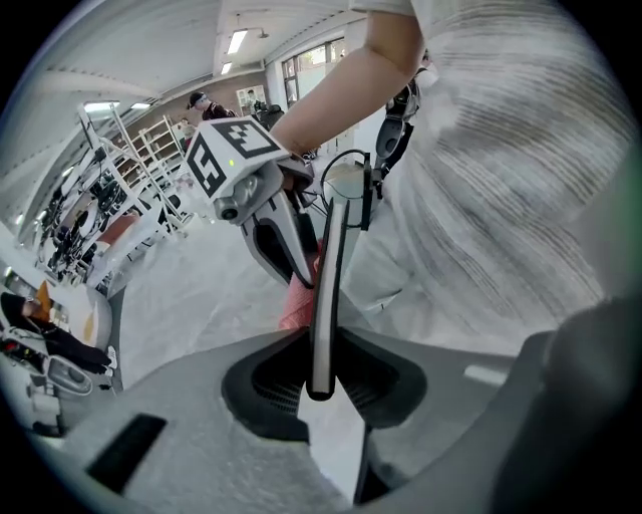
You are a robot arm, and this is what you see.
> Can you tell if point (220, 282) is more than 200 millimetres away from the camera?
yes
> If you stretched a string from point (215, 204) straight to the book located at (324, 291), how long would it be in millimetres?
about 138 millimetres
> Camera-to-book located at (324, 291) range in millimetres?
about 105 millimetres
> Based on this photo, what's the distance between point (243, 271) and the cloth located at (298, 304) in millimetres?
about 253 millimetres
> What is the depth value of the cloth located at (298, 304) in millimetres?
about 138 millimetres
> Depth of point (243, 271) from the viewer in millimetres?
about 333 millimetres
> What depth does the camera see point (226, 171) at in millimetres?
about 104 millimetres
